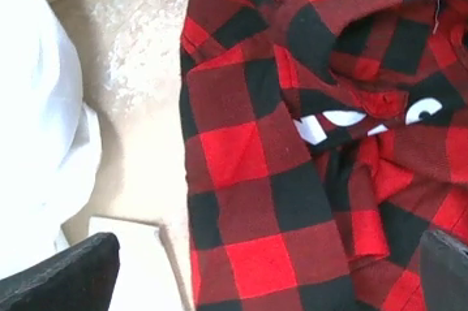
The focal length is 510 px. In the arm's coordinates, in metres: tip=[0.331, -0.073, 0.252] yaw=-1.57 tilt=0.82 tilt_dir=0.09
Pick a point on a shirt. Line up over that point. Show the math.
Shirt: pixel (394, 138)
Where the gripper would land: (306, 191)
Gap right in the picture ≈ 0.058 m
Gap up in the picture ≈ 0.033 m
Picture right, in the arm's axes = (cos(yaw), sin(yaw)) = (cos(-1.57), sin(-1.57)) = (0.001, -1.000)
Picture up, in the arm's axes = (-sin(yaw), cos(yaw)) = (1.000, 0.001)
Move = gap right × picture right + gap up × picture up = 0.058 × (0.001, -1.000) + 0.033 × (1.000, 0.001) = (0.033, -0.058) m
Goal = tip + move = (0.331, -0.073) + (0.033, -0.058) = (0.364, -0.131) m
Distance to move = √(0.033² + (-0.058)²) = 0.067 m
Lined up to begin with (within 0.02 m)? 0.067 ≥ 0.02, so no
